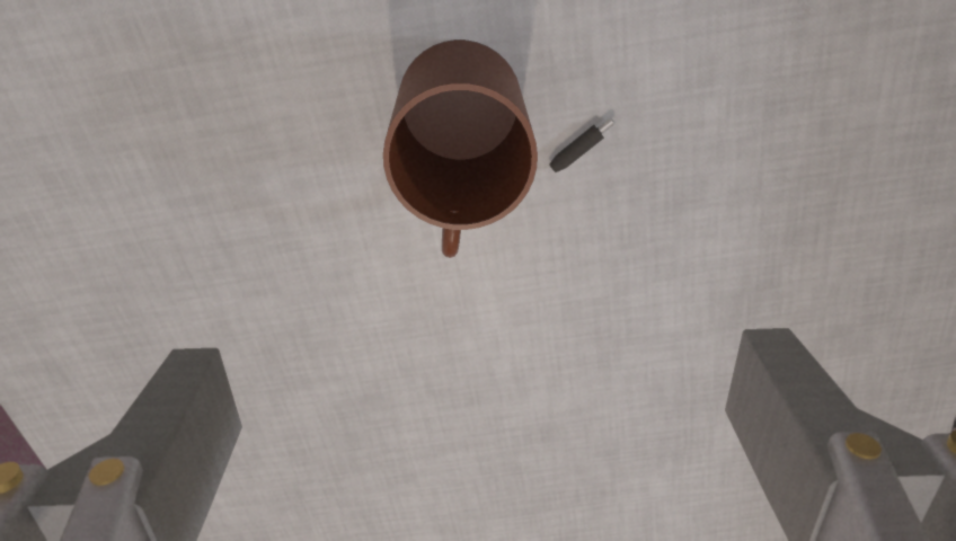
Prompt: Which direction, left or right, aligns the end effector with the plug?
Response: right

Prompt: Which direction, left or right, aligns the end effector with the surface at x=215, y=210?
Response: left

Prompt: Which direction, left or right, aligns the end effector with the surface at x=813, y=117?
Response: right

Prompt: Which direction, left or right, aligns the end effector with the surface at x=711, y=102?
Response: right

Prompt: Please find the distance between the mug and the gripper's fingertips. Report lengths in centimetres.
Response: 31

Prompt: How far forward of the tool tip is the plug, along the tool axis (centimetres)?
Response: 30

